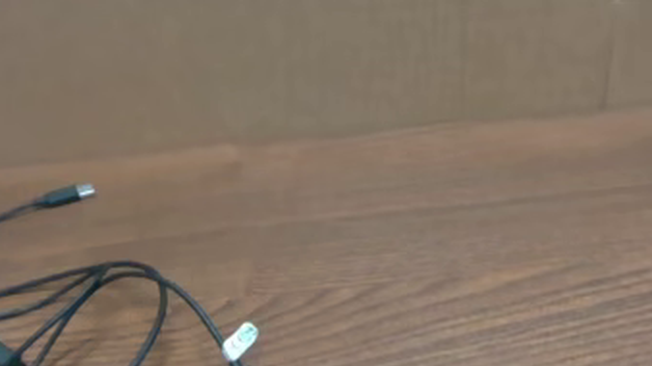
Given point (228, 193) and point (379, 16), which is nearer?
point (228, 193)

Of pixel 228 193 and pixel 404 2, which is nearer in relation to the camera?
pixel 228 193

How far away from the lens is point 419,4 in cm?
58.0

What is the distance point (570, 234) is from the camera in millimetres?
434

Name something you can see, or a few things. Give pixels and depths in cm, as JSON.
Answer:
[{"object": "brown cardboard wall", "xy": [307, 0], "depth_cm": 57.3}]

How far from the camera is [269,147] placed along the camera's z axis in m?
0.612

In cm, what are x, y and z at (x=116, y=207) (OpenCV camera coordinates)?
(-17.4, 2.1, 52.9)

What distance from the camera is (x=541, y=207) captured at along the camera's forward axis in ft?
1.539

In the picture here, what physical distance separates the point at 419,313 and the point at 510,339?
0.056 m

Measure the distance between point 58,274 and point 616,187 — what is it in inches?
16.59

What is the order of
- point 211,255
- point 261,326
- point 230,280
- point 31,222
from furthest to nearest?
1. point 31,222
2. point 211,255
3. point 230,280
4. point 261,326

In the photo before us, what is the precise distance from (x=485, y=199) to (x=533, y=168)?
0.067 metres

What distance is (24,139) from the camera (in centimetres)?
61.7

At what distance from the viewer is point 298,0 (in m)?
0.573

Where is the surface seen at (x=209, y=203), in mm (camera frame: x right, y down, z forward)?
(-96, 17, 521)

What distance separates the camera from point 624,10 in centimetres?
59.1

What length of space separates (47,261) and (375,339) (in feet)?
0.848

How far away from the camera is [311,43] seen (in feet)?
1.938
